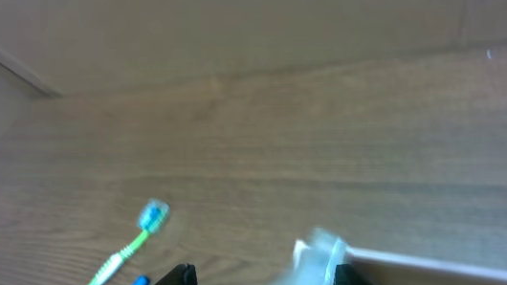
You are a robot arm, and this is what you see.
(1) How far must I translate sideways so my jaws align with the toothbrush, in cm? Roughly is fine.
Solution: left 12
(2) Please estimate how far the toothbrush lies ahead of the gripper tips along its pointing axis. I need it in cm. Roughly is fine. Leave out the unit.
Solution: 23
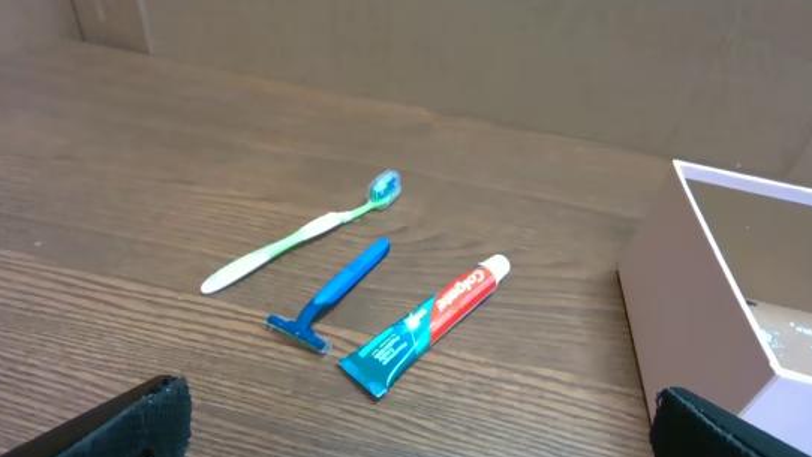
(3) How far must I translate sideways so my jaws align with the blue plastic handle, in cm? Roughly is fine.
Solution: left 4
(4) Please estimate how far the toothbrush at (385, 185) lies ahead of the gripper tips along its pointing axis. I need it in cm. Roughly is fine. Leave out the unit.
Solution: 32
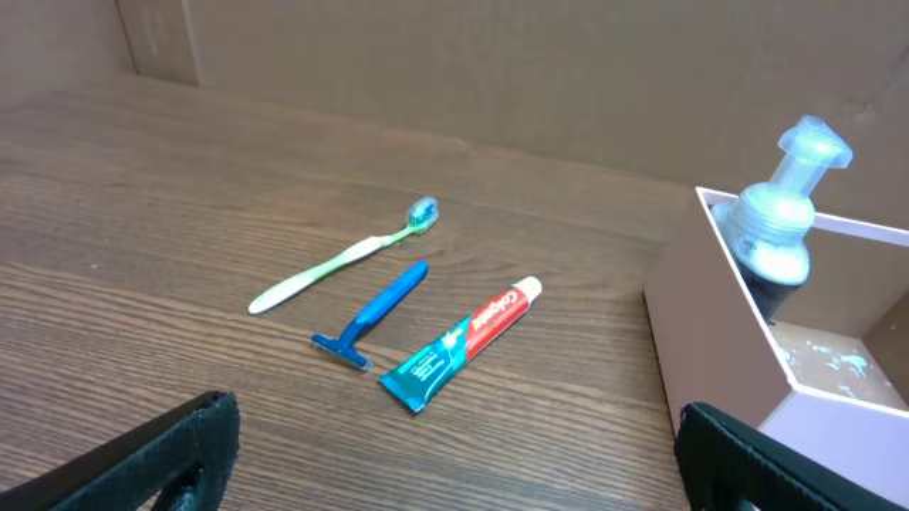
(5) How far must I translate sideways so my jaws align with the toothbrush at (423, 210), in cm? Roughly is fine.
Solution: left 3
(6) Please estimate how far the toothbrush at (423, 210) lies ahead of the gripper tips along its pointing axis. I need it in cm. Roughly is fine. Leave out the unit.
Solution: 32
